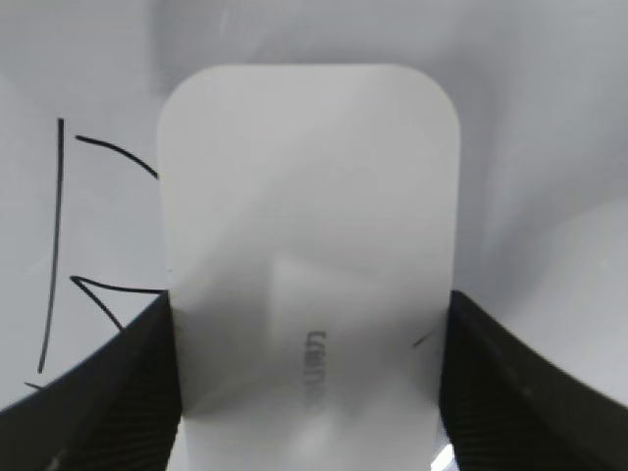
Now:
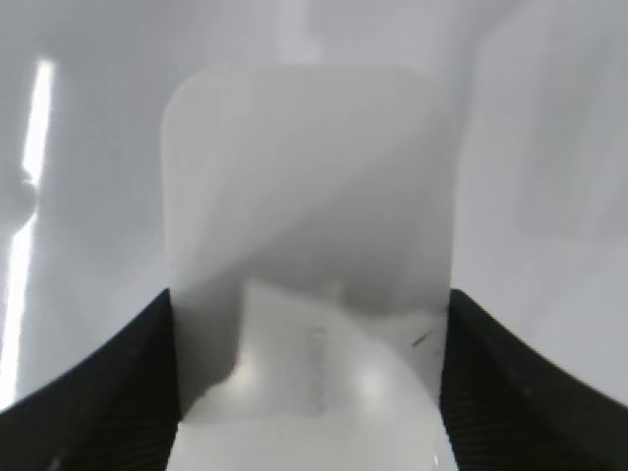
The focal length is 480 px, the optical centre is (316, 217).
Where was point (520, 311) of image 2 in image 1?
out of view
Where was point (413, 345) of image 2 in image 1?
moved
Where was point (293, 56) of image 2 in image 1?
out of view
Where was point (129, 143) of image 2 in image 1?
hidden
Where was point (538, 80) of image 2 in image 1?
out of view
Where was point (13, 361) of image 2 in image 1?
out of view
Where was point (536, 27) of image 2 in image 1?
out of view
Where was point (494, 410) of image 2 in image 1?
on the gripper
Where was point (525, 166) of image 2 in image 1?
out of view
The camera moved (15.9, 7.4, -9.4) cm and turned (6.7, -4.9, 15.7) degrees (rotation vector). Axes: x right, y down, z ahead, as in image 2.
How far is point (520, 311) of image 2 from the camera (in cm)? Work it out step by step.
Same point in image 1: out of view, so can't triangulate
Estimated depth ≈ 24.9 cm
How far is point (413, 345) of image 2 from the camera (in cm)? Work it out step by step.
Same point in image 1: it moved, so can't triangulate
Estimated depth ≈ 10.9 cm
